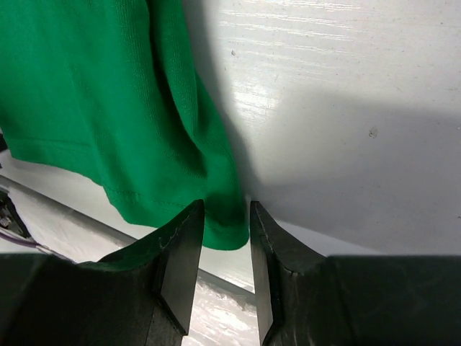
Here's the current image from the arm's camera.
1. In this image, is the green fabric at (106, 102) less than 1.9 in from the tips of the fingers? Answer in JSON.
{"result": false}
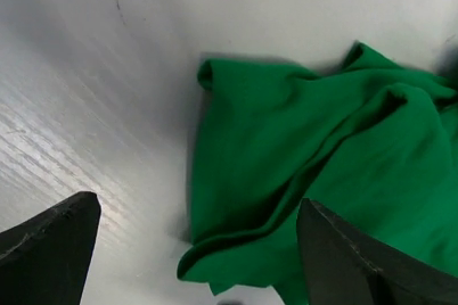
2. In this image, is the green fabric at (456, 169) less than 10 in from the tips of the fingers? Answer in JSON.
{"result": true}
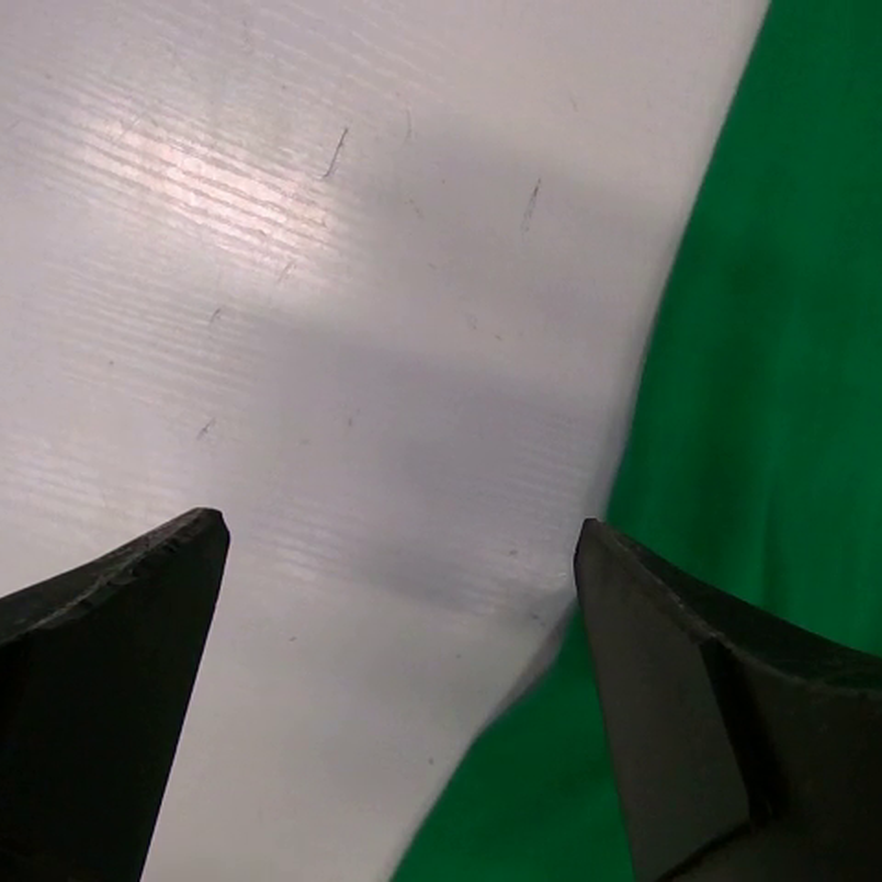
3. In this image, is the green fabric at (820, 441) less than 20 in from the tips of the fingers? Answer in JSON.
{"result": true}
